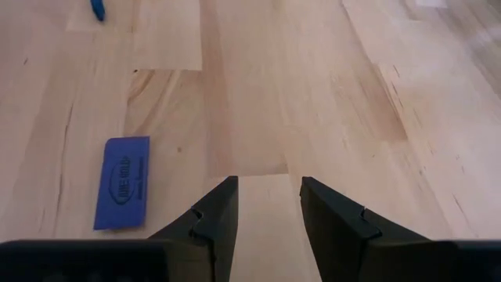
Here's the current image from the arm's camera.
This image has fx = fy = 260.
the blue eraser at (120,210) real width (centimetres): 2.1
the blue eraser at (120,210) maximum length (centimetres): 4.6
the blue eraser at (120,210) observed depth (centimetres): 11.8
